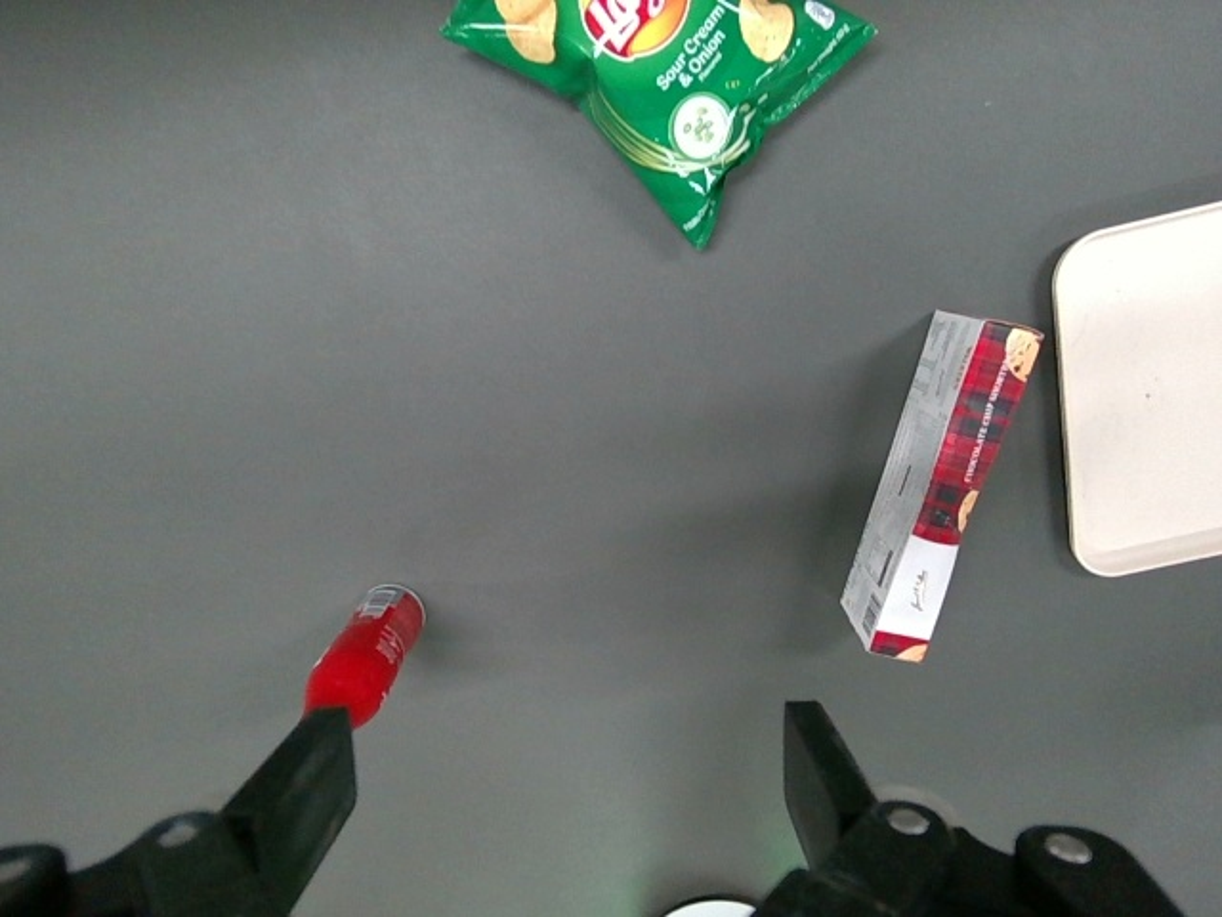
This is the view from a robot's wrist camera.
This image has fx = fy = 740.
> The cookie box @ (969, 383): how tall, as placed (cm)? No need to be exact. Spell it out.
nine centimetres
